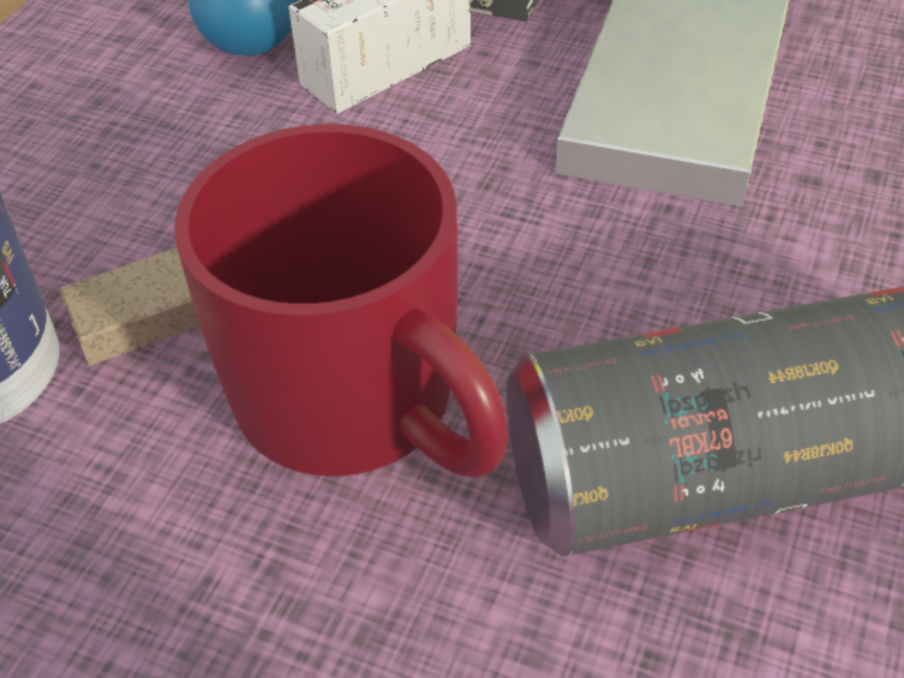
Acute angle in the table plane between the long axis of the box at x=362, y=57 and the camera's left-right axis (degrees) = 40
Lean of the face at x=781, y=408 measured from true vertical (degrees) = 55
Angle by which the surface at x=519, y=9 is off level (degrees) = 90
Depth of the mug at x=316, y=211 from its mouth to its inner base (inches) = 2.7
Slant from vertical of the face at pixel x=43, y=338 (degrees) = 1
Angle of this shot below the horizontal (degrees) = 48
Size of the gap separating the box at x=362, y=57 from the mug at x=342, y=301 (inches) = 3.8
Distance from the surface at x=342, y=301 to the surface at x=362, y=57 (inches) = 7.2
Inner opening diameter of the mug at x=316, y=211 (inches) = 2.6
